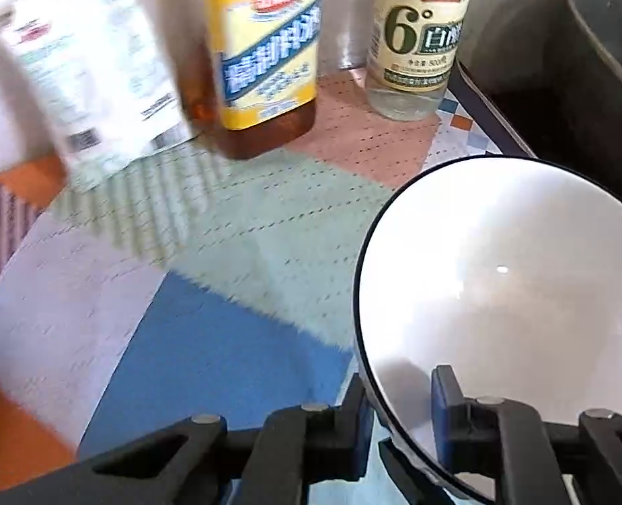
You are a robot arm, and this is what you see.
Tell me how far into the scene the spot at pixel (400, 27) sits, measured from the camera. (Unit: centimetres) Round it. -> 32 centimetres from the camera.
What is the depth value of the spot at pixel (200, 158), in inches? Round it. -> Depth: 14 inches.
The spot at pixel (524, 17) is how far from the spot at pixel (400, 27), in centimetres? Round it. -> My estimate is 20 centimetres.
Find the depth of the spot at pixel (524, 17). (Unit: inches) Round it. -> Looks like 17 inches.
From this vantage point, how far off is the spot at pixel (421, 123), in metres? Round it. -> The depth is 0.39 metres.
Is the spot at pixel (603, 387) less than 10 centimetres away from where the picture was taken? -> Nope.
